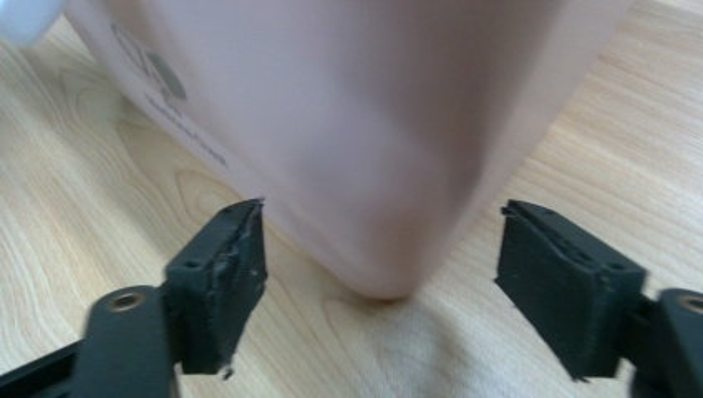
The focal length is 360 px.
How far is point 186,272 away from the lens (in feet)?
0.211

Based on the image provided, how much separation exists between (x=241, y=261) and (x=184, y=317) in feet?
0.057

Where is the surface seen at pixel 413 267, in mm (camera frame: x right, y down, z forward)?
(22, 24, 126)

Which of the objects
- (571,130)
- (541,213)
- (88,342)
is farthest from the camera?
(571,130)

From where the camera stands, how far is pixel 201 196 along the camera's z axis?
17.0 cm

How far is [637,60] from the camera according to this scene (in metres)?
0.218

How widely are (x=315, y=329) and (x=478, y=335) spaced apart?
0.060 m

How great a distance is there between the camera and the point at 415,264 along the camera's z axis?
126mm

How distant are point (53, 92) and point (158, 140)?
3.45 inches

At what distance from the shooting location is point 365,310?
0.138 metres

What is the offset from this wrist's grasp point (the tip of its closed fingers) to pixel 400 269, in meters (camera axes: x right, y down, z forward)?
(0.008, 0.018, 0.013)

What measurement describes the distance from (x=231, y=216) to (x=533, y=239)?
2.83 inches

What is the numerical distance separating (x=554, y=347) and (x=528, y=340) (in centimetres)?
5.9

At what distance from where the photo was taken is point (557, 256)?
0.248 feet

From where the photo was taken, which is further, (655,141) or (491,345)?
(655,141)

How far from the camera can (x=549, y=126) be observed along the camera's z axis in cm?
18.0

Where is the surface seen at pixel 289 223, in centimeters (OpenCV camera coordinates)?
(-2.5, 1.0, 14.7)

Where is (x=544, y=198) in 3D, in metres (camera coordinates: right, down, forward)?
(0.089, 0.000, 0.165)

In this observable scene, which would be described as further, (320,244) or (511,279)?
(320,244)

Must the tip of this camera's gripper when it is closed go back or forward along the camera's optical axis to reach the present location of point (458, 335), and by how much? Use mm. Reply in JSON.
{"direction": "forward", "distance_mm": 20}

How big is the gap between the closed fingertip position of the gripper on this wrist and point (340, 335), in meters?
0.051

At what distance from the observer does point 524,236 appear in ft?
0.287

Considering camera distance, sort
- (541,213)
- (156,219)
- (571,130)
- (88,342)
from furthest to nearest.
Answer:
(571,130) → (156,219) → (541,213) → (88,342)

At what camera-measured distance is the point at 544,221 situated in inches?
3.31

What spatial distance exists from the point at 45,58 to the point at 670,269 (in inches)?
14.25

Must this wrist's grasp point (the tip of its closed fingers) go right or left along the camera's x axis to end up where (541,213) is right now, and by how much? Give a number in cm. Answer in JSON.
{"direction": "right", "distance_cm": 3.8}

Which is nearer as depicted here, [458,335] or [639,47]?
[458,335]
